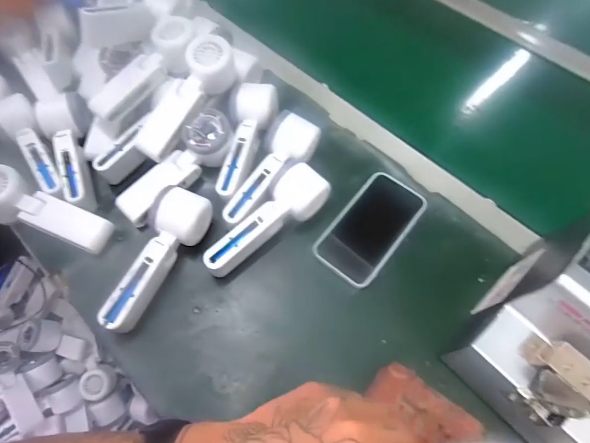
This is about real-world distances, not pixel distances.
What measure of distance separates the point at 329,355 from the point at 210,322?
0.13 metres

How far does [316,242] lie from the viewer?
1.444ft

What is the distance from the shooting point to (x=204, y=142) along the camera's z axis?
44.4 centimetres

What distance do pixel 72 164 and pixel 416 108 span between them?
0.76m

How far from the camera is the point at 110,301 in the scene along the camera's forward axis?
1.190 feet

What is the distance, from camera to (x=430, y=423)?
33.5cm

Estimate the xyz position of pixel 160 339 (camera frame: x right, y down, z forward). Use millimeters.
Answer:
(-141, 124, 386)

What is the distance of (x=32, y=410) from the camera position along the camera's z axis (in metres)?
0.60

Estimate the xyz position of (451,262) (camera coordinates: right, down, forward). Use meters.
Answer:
(0.182, 0.048, 0.451)

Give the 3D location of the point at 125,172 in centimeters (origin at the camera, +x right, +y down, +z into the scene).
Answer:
(-21.4, -6.1, 46.0)

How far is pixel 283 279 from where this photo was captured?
41.6 centimetres

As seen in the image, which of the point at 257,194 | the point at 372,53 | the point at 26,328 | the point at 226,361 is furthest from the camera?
the point at 372,53

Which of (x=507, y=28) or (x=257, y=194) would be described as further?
(x=507, y=28)

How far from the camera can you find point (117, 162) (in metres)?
0.44

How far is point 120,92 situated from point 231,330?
31.3cm

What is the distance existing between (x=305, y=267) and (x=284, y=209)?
7.0 cm

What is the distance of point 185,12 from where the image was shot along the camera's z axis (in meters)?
0.50

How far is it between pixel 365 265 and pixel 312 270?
6.2 cm

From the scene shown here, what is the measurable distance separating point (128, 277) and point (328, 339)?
0.21m

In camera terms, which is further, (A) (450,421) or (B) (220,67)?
(B) (220,67)

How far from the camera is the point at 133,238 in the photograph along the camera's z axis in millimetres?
429

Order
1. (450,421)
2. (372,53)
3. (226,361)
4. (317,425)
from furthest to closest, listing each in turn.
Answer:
(372,53)
(226,361)
(450,421)
(317,425)

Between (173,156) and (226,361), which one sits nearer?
(226,361)
